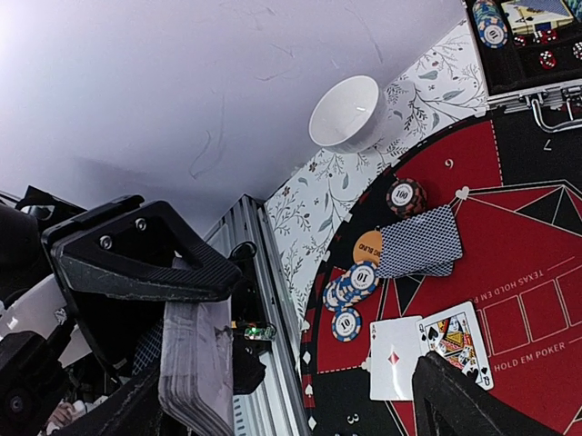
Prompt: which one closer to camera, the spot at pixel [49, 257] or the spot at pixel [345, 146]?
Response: The spot at pixel [49, 257]

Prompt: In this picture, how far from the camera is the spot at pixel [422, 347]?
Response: 10.3 inches

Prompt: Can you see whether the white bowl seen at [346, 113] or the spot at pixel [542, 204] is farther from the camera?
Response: The white bowl seen at [346, 113]

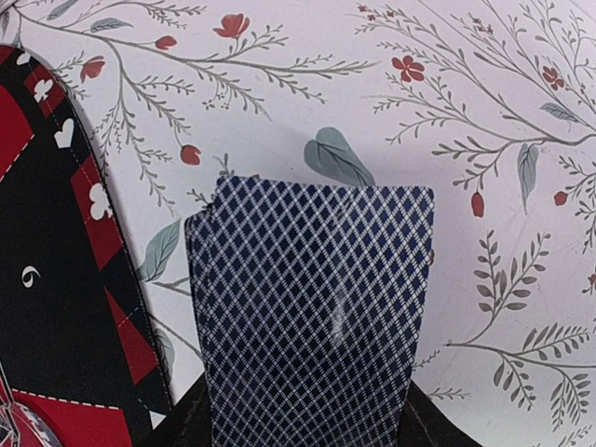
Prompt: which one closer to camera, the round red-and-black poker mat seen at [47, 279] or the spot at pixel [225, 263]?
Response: The spot at pixel [225, 263]

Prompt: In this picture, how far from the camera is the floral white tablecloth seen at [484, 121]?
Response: 4.6 inches

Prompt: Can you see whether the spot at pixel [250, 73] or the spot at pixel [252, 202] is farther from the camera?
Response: The spot at pixel [250, 73]

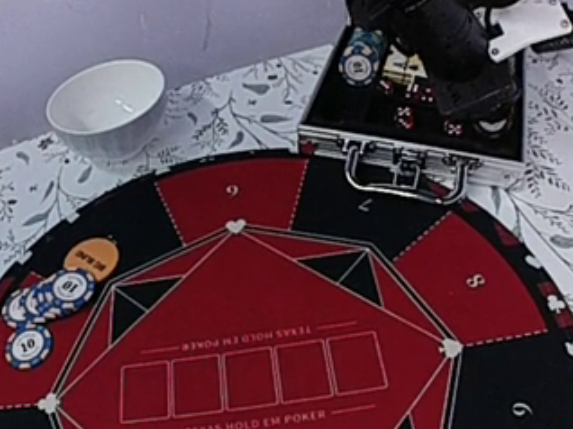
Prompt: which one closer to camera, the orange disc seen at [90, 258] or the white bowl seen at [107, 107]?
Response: The orange disc

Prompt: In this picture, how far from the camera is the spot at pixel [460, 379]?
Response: 15.6 inches

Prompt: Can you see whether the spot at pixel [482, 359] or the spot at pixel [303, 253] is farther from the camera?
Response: The spot at pixel [303, 253]

